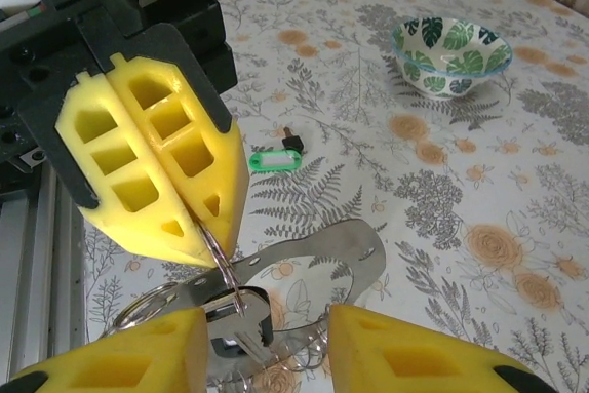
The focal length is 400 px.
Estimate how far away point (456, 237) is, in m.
0.319
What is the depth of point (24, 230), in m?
0.326
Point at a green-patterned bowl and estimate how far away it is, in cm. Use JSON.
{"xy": [448, 55], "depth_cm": 46.9}
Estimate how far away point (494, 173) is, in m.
0.367
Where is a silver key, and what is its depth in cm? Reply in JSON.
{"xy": [227, 322], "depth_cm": 13.1}
